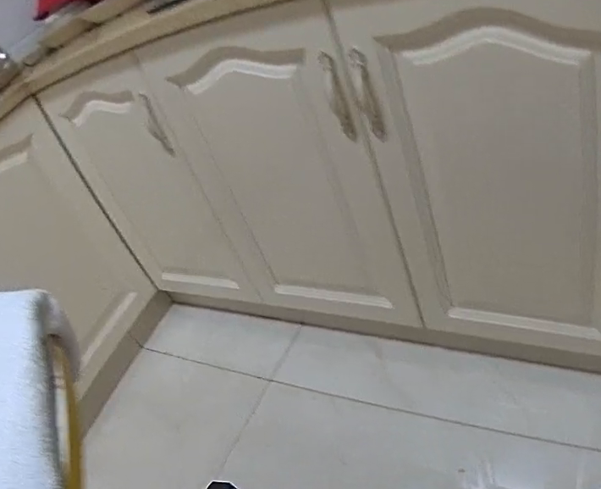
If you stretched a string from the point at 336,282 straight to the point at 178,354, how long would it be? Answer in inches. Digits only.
20.7
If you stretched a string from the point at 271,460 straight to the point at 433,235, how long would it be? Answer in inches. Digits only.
21.5
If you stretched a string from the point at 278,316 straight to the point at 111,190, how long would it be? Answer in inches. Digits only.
20.0
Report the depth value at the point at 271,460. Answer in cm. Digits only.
97.6
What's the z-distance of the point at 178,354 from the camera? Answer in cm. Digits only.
131.4
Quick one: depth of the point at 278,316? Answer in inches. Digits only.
49.3
